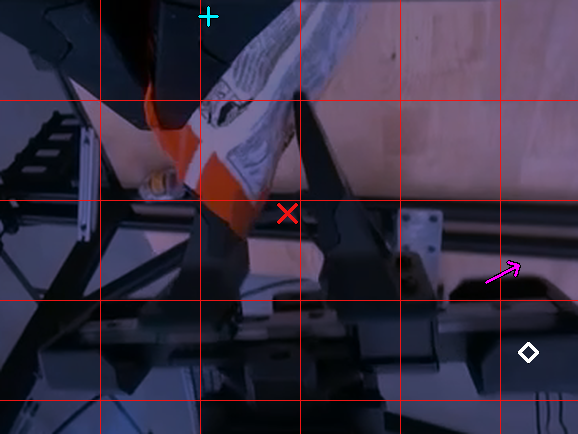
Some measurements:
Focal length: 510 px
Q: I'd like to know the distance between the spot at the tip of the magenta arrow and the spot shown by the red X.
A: 29.2 centimetres.
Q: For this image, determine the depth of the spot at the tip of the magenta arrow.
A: 68.4 centimetres.
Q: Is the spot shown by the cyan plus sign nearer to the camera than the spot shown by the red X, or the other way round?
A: The spot shown by the cyan plus sign.
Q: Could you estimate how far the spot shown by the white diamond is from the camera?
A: 15.7 centimetres.
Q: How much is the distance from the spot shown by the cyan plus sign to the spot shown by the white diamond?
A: 13.9 centimetres.
